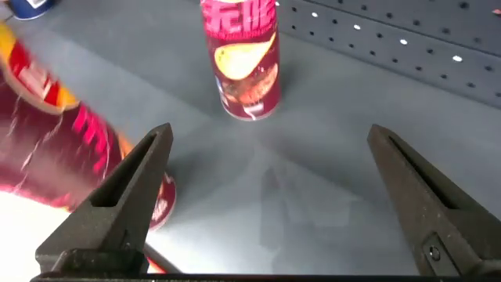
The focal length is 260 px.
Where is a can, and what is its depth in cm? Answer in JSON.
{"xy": [240, 28], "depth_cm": 18.0}
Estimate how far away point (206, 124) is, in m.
0.287
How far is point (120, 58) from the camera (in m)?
0.357
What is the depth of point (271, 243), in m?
0.218
